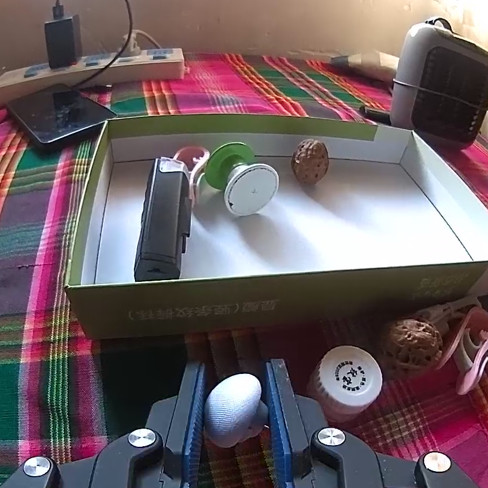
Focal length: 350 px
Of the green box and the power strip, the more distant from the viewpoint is the power strip.
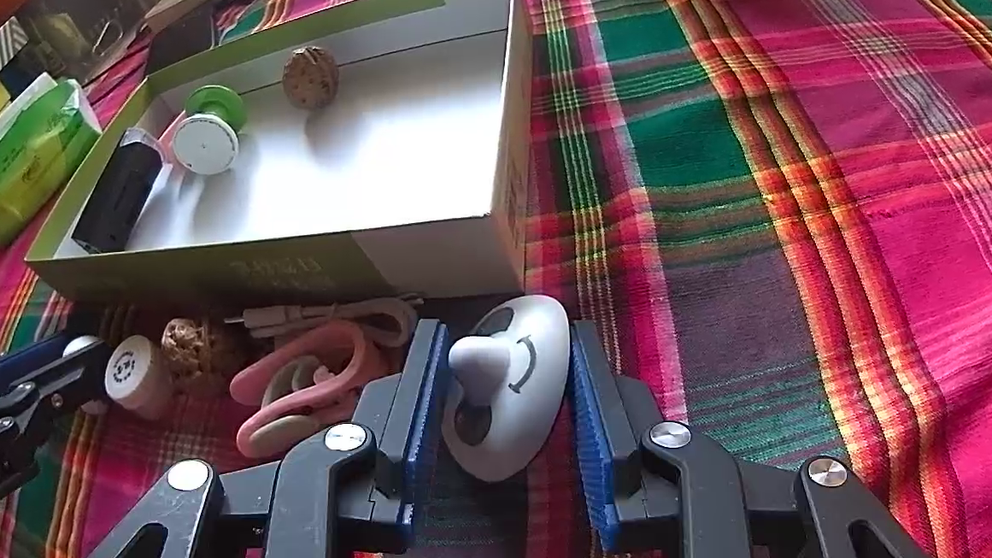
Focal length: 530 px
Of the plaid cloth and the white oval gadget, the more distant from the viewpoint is the plaid cloth.
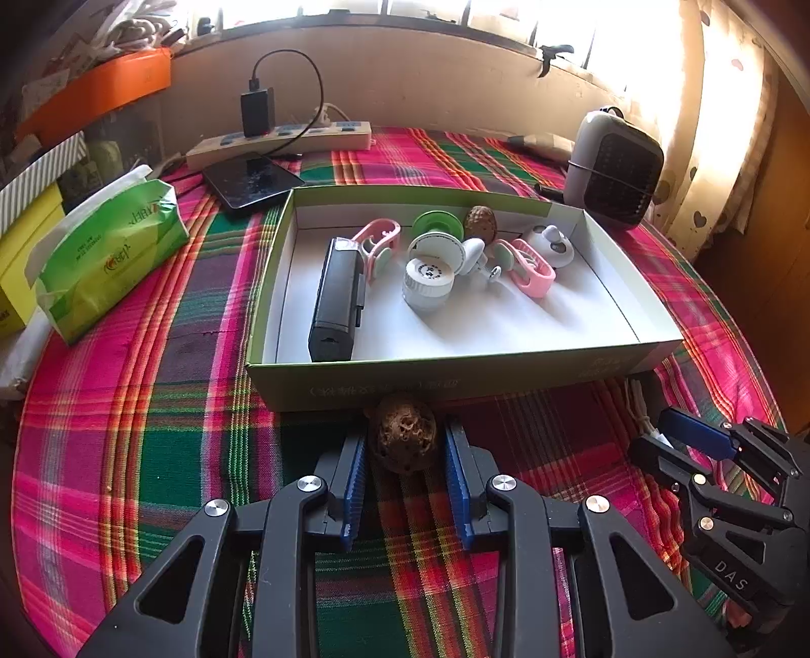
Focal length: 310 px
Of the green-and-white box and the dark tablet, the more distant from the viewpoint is the dark tablet.
